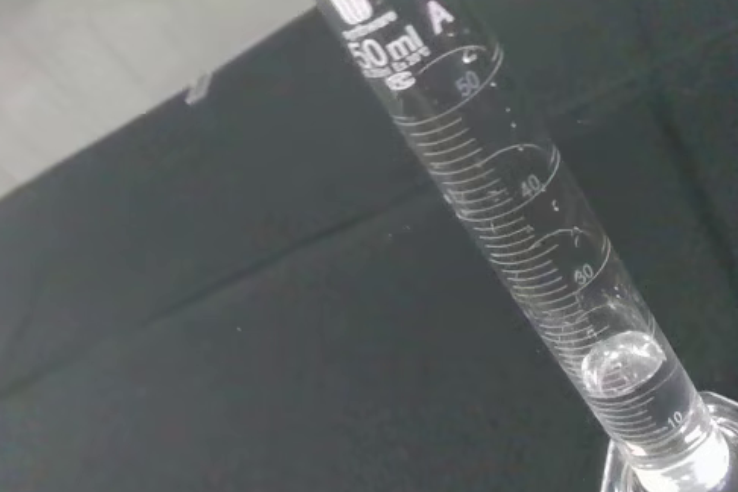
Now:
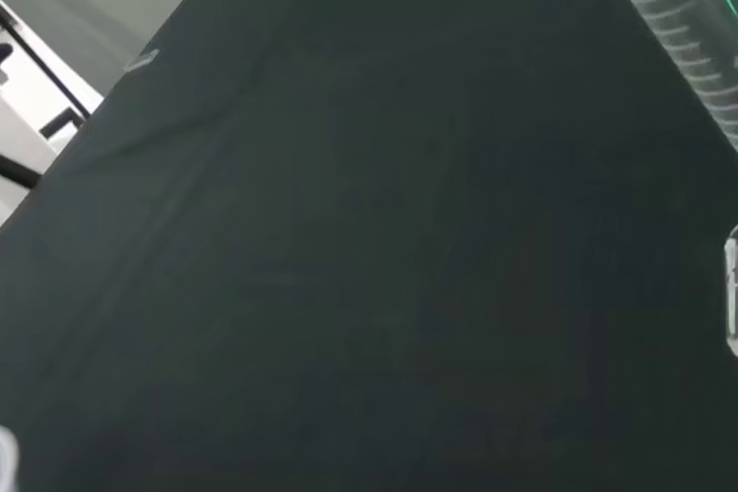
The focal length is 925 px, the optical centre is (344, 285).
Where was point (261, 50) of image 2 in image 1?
[17, 323]
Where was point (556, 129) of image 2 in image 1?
[347, 431]
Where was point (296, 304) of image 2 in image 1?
out of view
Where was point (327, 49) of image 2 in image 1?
[89, 321]
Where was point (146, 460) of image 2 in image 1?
out of view
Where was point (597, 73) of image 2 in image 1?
[378, 356]
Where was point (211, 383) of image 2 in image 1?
out of view
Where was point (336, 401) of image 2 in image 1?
out of view
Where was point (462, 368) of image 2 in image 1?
out of view
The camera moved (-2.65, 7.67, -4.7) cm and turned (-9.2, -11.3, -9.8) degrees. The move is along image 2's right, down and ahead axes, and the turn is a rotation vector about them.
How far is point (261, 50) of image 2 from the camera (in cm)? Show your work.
In image 1: (17, 323)
Lens distortion: small
With the camera's turn undone = (17, 323) rotated by (9.2, 11.3, 9.8) degrees = (219, 137)
Parallax in y = 137 - 50 = 87 px
Pixels from centre = 137 - 285 = -148 px
Depth = (focal length * move down - pixels from centre * move ahead) / parallax = (925 * 7.67 - (-148) * (-4.7)) / 87 = (7094.75 - 695.6) / 87 = 6399.15 / 87 = 73.6 cm
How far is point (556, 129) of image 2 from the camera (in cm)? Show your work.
In image 1: (347, 431)
Lens distortion: small
With the camera's turn undone = (347, 431) rotated by (9.2, 11.3, 9.8) degrees = (518, 297)
Parallax in y = 297 - 129 = 168 px
Pixels from centre = 297 - 285 = 12 px
Depth = (focal length * move down - pixels from centre * move ahead) / parallax = (925 * 7.67 - 12 * (-4.7)) / 168 = (7094.75 - (-56.4)) / 168 = 7151.15 / 168 = 42.6 cm
